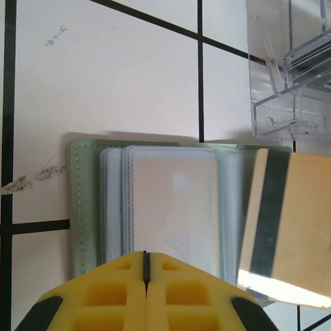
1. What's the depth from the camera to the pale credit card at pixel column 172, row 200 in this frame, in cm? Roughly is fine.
13 cm
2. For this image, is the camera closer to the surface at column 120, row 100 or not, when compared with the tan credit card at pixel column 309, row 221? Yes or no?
yes
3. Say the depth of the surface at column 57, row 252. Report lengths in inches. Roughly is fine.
4 in
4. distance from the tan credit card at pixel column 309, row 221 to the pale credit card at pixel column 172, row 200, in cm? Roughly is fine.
8 cm
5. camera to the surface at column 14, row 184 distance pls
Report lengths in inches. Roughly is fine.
4 in
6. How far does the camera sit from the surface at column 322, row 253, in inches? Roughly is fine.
6 in
